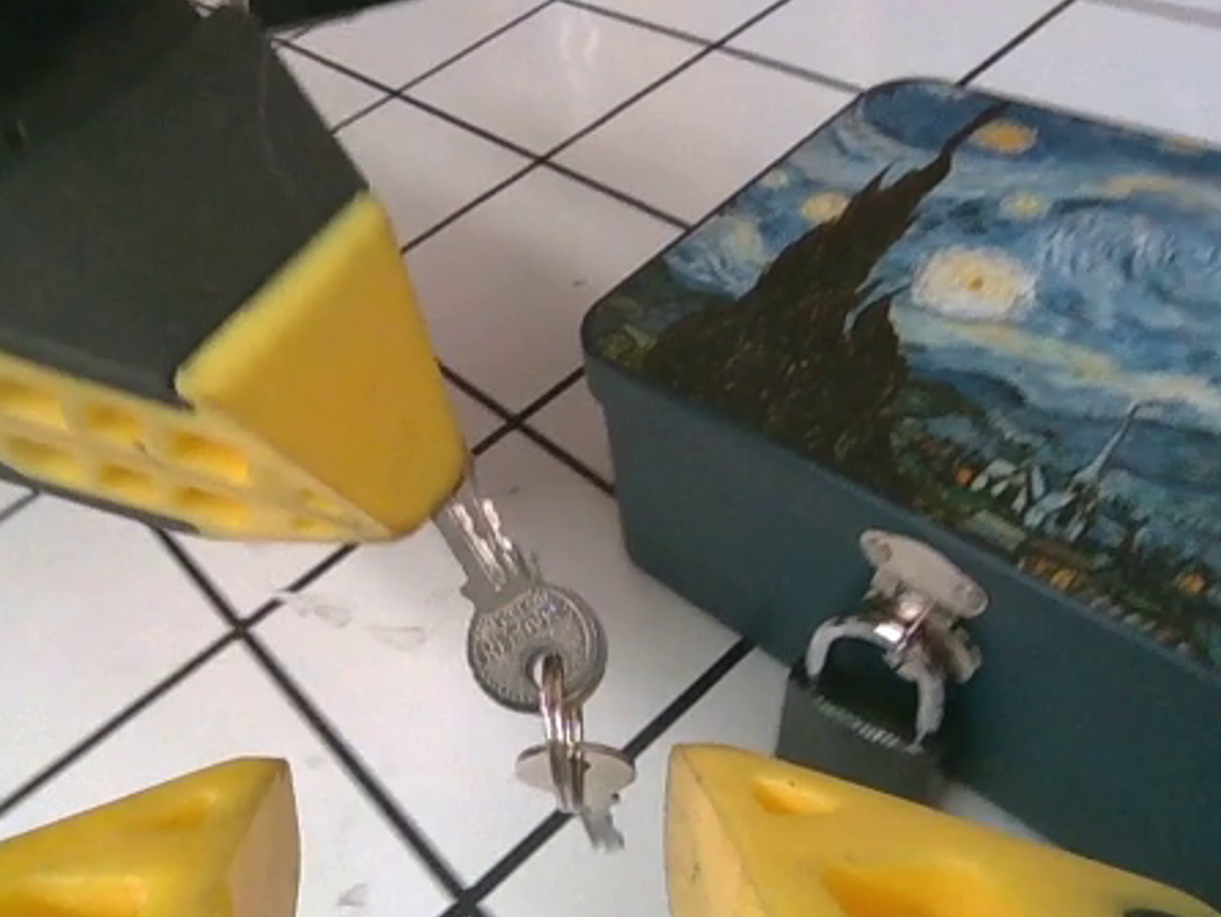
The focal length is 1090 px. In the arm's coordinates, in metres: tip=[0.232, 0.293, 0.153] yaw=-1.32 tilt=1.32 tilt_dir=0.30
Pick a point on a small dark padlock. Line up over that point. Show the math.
Small dark padlock: pixel (863, 715)
Going straight down, the gripper lands: below the image
Offset right in the image ≈ 0.055 m
Offset up in the image ≈ 0.070 m
Image right, in the arm's axes = (cos(yaw), sin(yaw)) = (cos(-1.32), sin(-1.32)) = (0.248, -0.969)
Image up, in the arm's axes = (-sin(yaw), cos(yaw)) = (0.969, 0.248)
Move = offset right × image right + offset up × image up = 0.055 × (0.248, -0.969) + 0.070 × (0.969, 0.248) = (0.081, -0.036) m
Target = tip + move = (0.232, 0.293) + (0.081, -0.036) = (0.313, 0.257) m
Length of the move = √(0.081² + (-0.036)²) = 0.089 m
Lined up before the move (within 0.02 m)? 0.089 ≥ 0.02, so no
